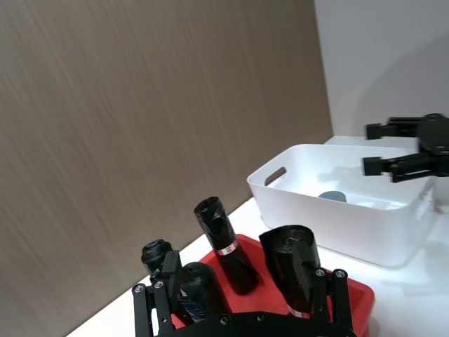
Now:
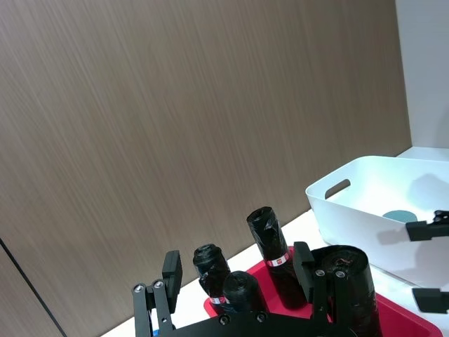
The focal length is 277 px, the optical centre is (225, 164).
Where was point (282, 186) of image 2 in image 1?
[223, 177]
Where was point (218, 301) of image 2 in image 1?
hidden
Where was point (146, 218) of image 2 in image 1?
[82, 221]
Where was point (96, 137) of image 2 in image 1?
[13, 132]
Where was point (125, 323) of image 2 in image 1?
out of view
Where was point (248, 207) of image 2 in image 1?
[191, 200]
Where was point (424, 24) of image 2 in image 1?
[340, 26]
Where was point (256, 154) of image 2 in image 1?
[197, 146]
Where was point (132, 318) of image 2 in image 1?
[71, 333]
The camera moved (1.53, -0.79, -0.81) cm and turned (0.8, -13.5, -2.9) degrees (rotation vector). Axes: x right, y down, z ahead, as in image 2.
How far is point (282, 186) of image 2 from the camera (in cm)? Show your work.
In image 1: (223, 177)
Lens distortion: small
Corrected for the turn = (223, 177) rotated by (-0.8, 13.5, 2.9) degrees = (289, 183)
Shift in x = 289 - 282 = 7 px, too small to triangulate
Depth by eye ≈ 65.3 cm
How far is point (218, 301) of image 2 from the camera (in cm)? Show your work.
In image 1: hidden, so can't triangulate
Depth by eye ≈ 37.1 cm
